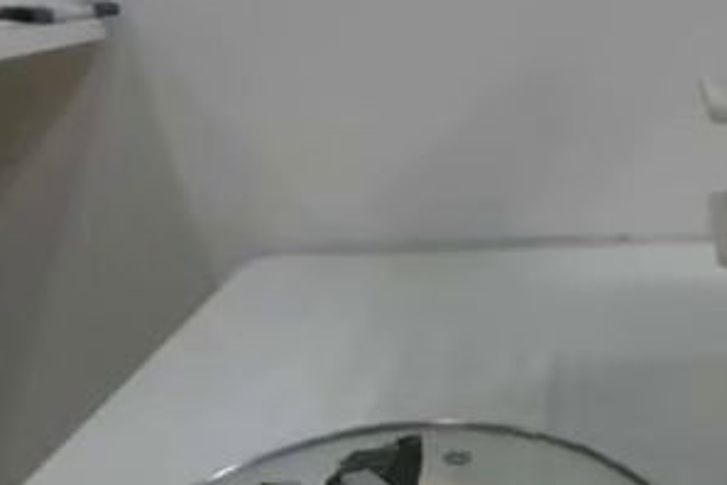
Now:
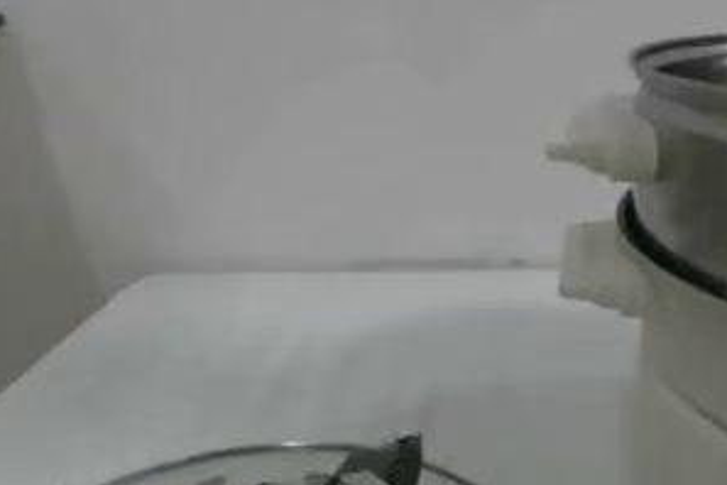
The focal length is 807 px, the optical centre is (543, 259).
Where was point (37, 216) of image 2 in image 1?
[152, 202]
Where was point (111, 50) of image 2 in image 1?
[220, 35]
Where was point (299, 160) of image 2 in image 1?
[404, 139]
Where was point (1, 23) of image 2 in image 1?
[115, 12]
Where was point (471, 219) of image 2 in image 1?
[576, 193]
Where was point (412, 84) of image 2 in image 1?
[516, 58]
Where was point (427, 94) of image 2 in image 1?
[531, 68]
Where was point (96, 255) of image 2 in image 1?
[208, 239]
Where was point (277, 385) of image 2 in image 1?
[402, 363]
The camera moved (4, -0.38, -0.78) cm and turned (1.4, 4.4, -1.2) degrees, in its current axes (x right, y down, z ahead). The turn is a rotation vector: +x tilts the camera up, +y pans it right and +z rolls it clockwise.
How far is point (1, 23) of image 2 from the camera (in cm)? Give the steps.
Match in image 1: (115, 12)
Lens distortion: too large to triangulate
Depth ≈ 66.1 cm
